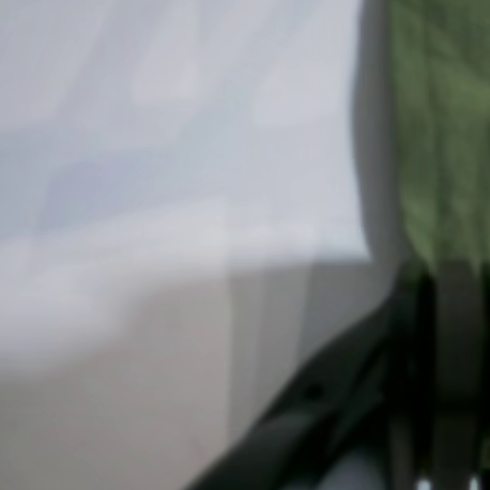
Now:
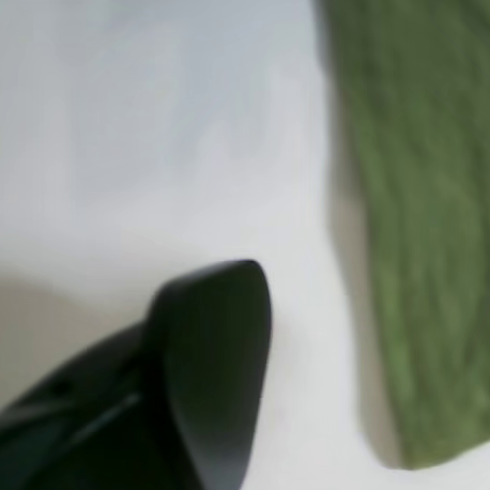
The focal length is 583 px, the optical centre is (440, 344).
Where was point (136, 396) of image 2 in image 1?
on the gripper
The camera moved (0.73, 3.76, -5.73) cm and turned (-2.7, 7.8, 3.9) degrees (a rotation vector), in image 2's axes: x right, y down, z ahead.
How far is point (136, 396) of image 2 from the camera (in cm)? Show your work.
In image 1: it moves with the camera, so can't triangulate
Depth ~ 7.5 cm
